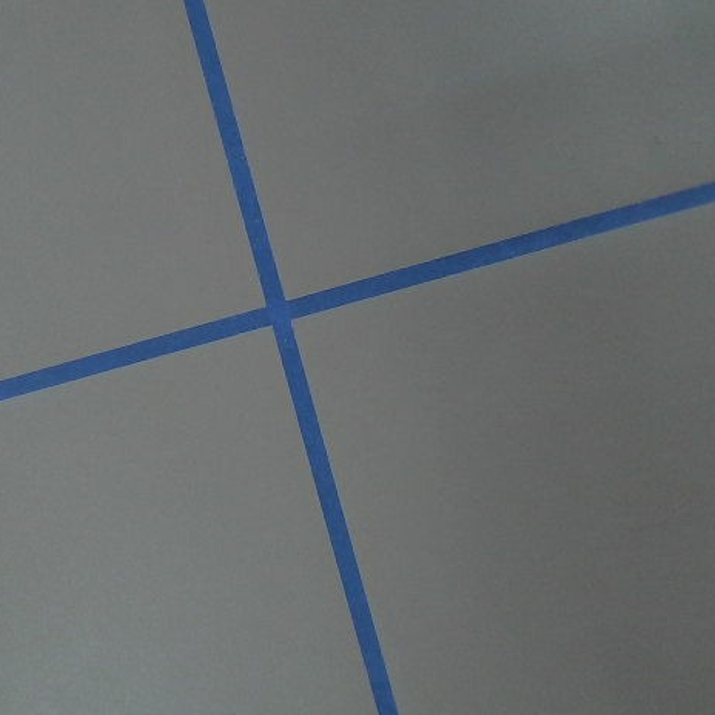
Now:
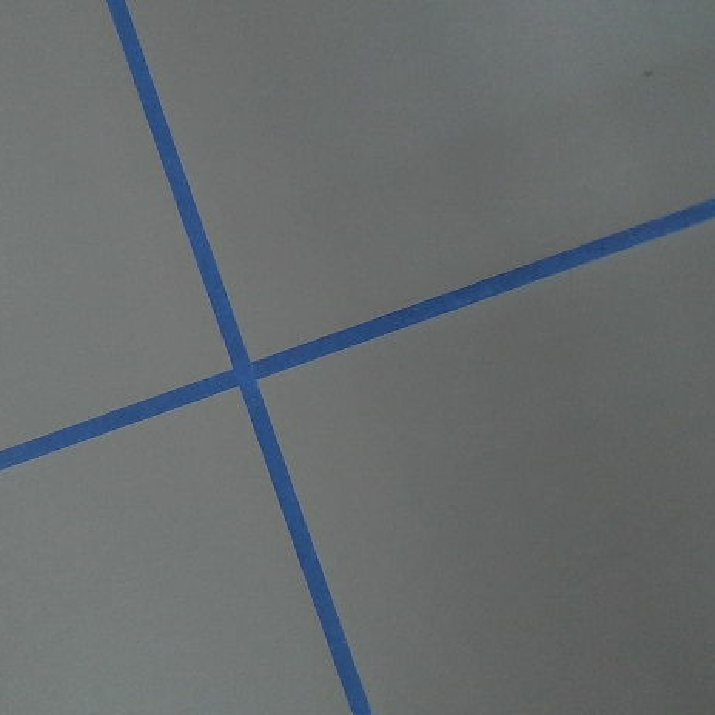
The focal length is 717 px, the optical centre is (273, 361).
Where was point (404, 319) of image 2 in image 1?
[453, 266]
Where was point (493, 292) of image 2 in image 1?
[550, 243]
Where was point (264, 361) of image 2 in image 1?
[300, 300]
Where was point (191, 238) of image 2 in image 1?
[231, 163]
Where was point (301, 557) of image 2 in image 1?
[325, 508]
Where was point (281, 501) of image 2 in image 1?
[308, 449]
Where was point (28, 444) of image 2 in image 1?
[44, 371]
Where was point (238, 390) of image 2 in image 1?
[270, 329]
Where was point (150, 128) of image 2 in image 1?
[194, 40]
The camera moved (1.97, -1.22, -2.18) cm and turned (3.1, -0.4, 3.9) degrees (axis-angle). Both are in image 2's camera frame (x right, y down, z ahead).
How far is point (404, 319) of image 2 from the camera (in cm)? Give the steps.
In image 1: (453, 266)
Lens distortion: small
With the camera's turn undone = (453, 266) rotated by (-3.1, 0.4, -3.9) degrees = (452, 293)
Disparity in x = 452 − 404 = 48 px
Pixels from centre = 452 − 273 = 179 px
Depth = (focal length × move right − pixels from centre × move ahead) / disparity = (717 × 1.97 − 179 × (-2.18)) / 48 = (1412.49 − (-390.22)) / 48 = 1802.71 / 48 = 37.6 cm
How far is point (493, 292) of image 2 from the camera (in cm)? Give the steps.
In image 1: (550, 243)
Lens distortion: small
With the camera's turn undone = (550, 243) rotated by (-3.1, 0.4, -3.9) degrees = (546, 264)
Disparity in x = 546 − 493 = 53 px
Pixels from centre = 546 − 273 = 273 px
Depth = (focal length × move right − pixels from centre × move ahead) / disparity = (717 × 1.97 − 273 × (-2.18)) / 53 = (1412.49 − (-595.14)) / 53 = 2007.63 / 53 = 37.9 cm
